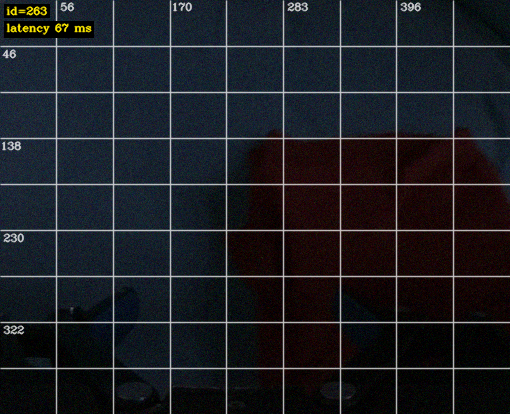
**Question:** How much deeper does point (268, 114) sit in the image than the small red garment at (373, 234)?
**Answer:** 3.4 inches

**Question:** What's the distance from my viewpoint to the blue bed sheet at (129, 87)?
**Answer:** 13.2 inches

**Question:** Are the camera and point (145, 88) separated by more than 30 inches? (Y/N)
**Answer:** N

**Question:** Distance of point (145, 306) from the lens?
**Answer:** 7.7 inches

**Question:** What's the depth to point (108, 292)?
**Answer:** 7.8 inches

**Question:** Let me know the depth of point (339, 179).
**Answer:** 10.1 inches

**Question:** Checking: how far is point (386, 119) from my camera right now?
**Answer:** 12.8 inches

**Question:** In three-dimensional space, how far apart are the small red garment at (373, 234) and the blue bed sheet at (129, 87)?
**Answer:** 11.2 inches

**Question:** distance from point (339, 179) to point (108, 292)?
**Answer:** 7.2 inches

